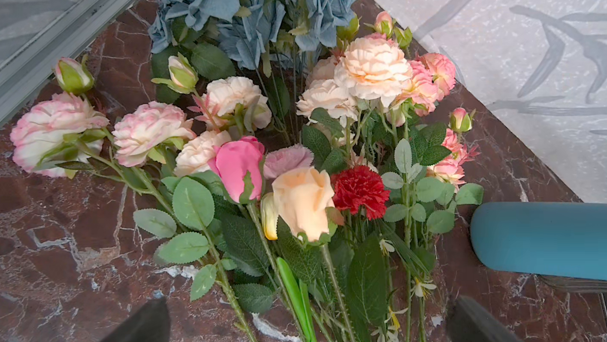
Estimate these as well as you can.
1. How far should the hand move laterally to line up with the red carnation?
Laterally, the red carnation lies away from the gripper tips by 51 millimeters to the right.
2. How much does the wrist need to advance for the fingertips to be even with the red carnation?
Looking down the gripper's axis, the fingertips are behind the red carnation by 172 millimeters.
